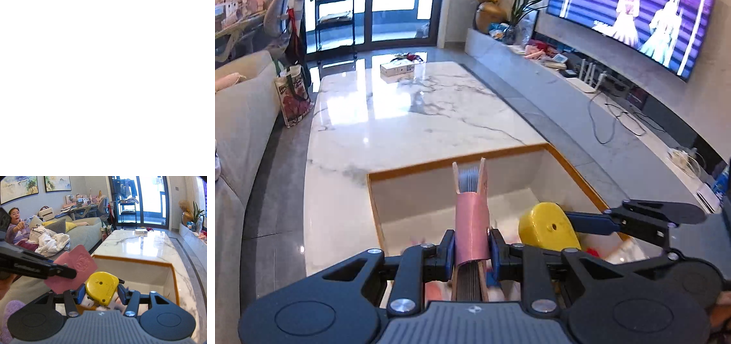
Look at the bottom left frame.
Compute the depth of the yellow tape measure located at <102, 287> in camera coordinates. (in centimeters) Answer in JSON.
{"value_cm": 14.0}
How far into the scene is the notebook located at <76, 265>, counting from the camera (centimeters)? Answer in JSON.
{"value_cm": 17.9}
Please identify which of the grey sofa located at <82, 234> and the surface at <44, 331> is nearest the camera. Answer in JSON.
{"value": "surface at <44, 331>"}
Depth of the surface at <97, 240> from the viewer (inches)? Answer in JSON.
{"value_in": 59.2}
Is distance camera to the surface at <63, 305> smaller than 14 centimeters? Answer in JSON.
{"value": false}
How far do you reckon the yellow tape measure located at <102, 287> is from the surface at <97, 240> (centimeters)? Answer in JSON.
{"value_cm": 142.4}
